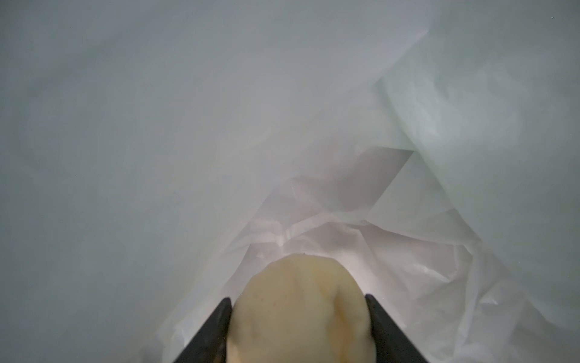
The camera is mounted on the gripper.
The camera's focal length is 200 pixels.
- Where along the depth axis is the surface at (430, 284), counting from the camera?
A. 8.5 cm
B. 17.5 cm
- B. 17.5 cm
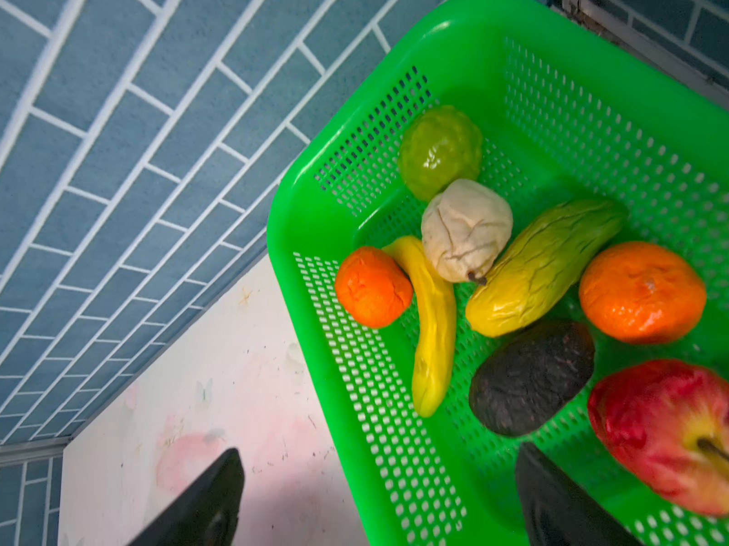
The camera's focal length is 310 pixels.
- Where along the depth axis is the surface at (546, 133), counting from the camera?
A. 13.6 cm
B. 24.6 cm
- B. 24.6 cm
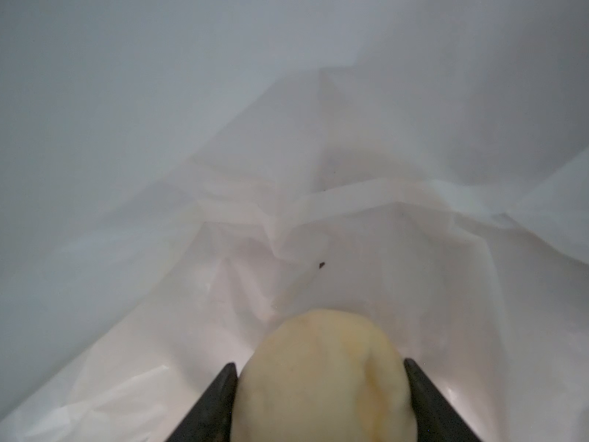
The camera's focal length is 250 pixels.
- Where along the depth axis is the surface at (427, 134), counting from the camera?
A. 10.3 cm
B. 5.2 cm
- A. 10.3 cm
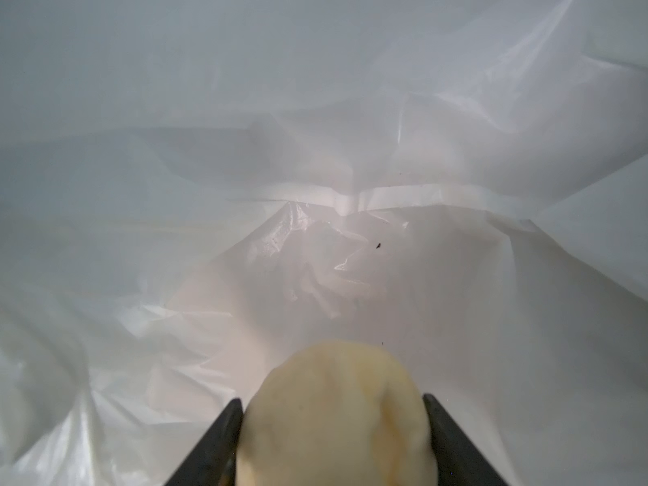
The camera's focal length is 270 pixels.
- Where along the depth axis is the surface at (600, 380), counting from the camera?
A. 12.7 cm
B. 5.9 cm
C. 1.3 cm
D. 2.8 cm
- A. 12.7 cm
